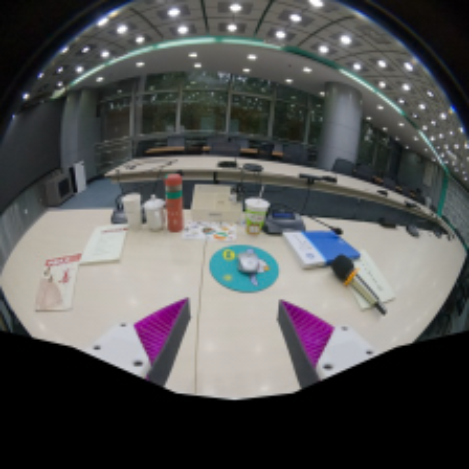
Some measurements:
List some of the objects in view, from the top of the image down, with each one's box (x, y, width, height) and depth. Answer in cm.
red thermos bottle: [165, 174, 19, 58]; 60.7 cm
beige box: [191, 184, 52, 38]; 81.0 cm
white paper cup: [121, 193, 21, 37]; 62.4 cm
white lidded mug: [144, 195, 21, 35]; 64.0 cm
white paper cup: [245, 197, 25, 37]; 65.1 cm
blue and white book: [283, 230, 77, 38]; 64.4 cm
teal round mat: [209, 245, 69, 48]; 57.1 cm
gray computer mouse: [239, 249, 21, 25]; 55.6 cm
black microphone: [331, 255, 56, 59]; 51.2 cm

